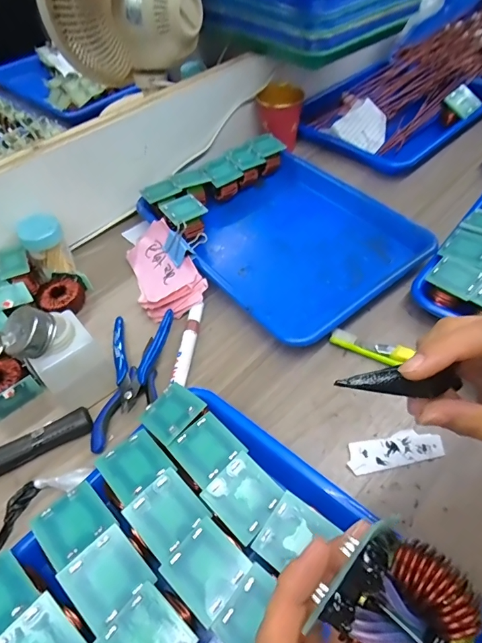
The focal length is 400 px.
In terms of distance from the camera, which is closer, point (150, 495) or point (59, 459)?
point (150, 495)

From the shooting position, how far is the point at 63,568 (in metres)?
0.26

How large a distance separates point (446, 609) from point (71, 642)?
0.748ft

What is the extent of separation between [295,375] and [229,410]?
0.09 meters

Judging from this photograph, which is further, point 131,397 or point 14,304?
point 14,304

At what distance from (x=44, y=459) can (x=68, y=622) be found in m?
0.15

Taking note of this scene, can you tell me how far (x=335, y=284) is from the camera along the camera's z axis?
47.6 centimetres

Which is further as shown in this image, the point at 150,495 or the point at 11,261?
the point at 11,261

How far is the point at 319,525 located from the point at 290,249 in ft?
1.12

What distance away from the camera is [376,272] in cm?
47.4

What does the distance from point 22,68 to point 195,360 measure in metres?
0.90

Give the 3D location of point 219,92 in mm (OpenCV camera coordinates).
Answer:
(-32, -340, 601)

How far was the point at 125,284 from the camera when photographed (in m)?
0.51

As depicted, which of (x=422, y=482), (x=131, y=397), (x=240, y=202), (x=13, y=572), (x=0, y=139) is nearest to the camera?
(x=13, y=572)

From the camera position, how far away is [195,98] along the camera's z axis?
1.870 ft

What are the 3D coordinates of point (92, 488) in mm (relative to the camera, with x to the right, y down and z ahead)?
(-111, 125, 302)

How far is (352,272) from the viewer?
485 millimetres

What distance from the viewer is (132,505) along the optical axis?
0.28 meters

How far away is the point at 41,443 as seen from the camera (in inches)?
13.93

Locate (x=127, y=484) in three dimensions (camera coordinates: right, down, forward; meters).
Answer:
(-0.083, 0.119, 0.295)

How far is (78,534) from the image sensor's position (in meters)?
0.28

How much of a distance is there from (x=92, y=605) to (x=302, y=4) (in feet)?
2.15

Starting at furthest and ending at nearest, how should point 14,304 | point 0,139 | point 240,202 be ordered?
point 0,139 > point 240,202 > point 14,304
